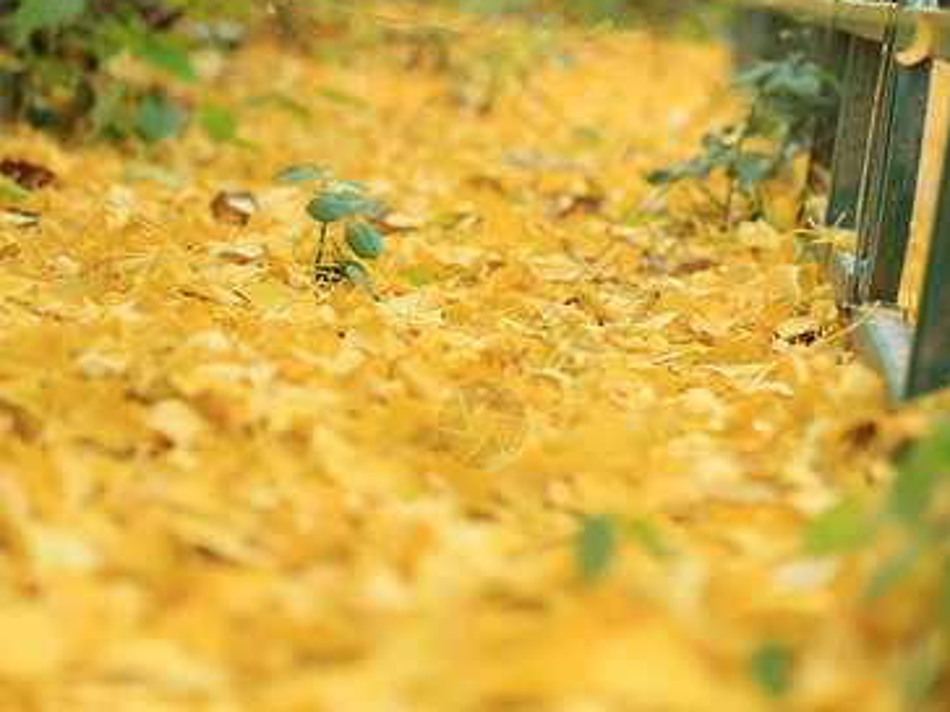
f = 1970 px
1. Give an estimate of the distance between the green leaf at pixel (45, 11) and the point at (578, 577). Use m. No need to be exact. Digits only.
1.4
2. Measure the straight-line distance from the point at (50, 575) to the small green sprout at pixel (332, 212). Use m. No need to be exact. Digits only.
0.6
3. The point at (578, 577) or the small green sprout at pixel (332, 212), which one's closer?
point at (578, 577)
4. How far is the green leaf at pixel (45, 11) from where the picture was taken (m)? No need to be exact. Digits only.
2.4
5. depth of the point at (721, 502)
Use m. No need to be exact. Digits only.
1.4
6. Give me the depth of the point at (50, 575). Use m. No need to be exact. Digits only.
1.3
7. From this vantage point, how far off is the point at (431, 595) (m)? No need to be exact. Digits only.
1.3
